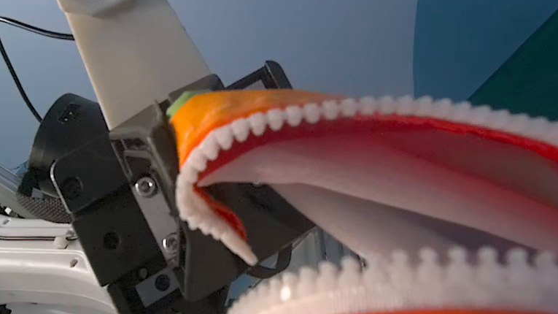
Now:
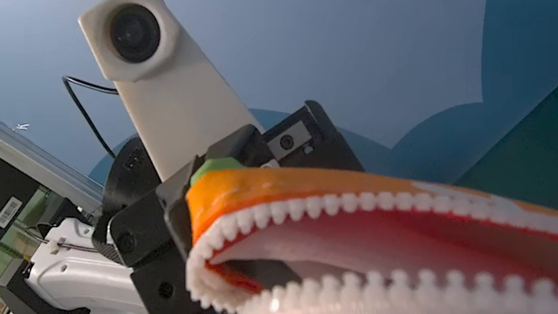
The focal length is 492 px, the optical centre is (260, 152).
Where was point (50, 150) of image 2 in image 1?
out of view
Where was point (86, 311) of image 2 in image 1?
[6, 310]
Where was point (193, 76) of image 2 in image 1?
moved
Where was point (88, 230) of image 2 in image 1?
[8, 219]
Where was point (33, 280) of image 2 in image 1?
out of view
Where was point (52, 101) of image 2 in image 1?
out of view
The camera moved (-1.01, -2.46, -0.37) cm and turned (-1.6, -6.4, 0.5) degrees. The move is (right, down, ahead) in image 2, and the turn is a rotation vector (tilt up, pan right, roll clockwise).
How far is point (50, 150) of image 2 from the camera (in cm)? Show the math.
Same point in image 1: out of view, so can't triangulate
Depth ≈ 77.1 cm
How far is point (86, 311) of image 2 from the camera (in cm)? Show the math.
Same point in image 1: (6, 310)
Lens distortion: small, but non-square pixels can throw off triangulation
Depth ≈ 46.7 cm
